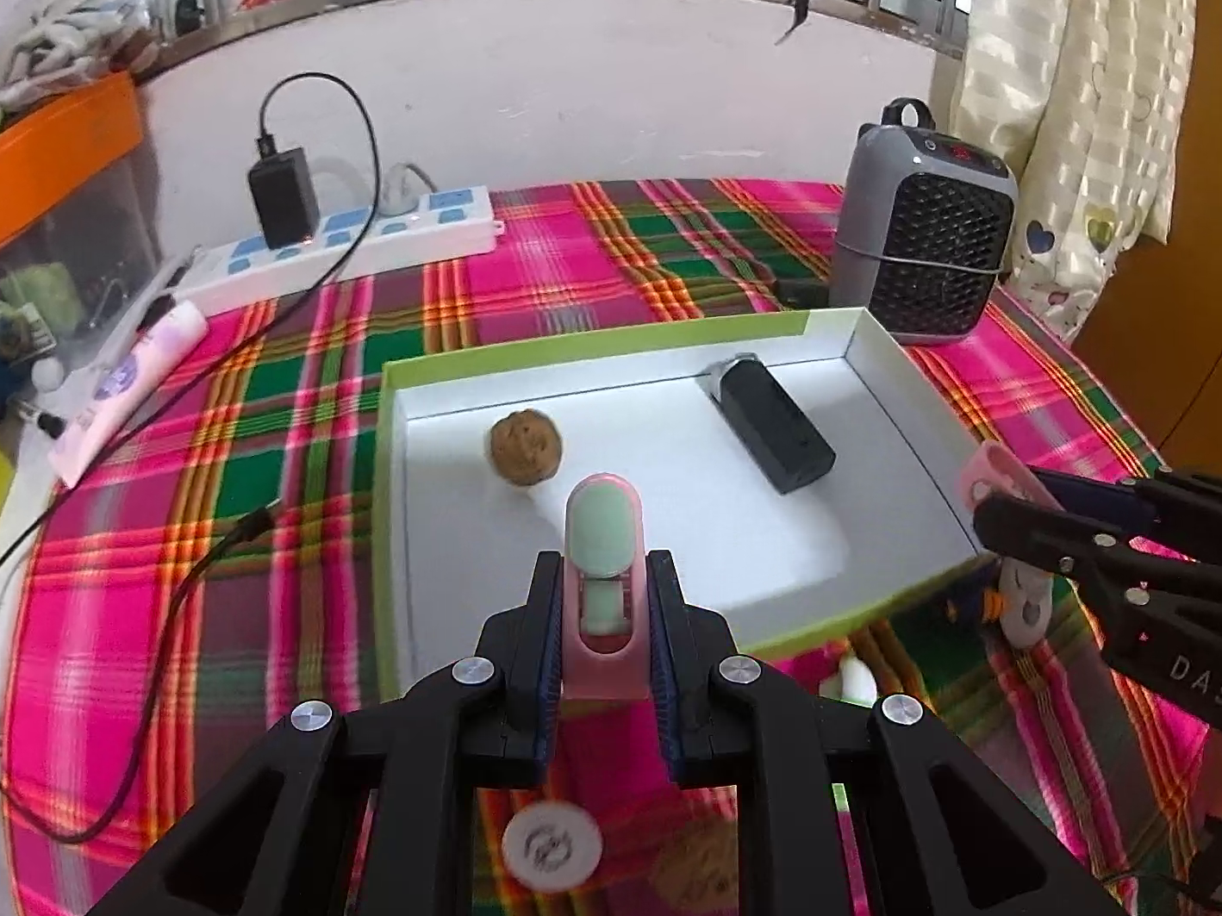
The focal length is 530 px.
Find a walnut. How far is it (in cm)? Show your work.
Location: (526, 446)
Endpoints: (508, 414), (542, 482)
Apparent span = sqrt((542 - 508)^2 + (482 - 414)^2) = 76 px
Physical span ≈ 3.0 cm
Distance = focal length * physical span / apparent span = 530 * 3.0 / 76 = 20.9 cm
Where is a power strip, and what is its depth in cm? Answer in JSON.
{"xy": [362, 252], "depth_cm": 32.2}
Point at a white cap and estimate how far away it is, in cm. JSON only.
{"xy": [553, 847], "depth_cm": 10.9}
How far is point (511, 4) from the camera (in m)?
0.356
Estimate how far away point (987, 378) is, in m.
0.276
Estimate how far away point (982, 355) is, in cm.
29.6
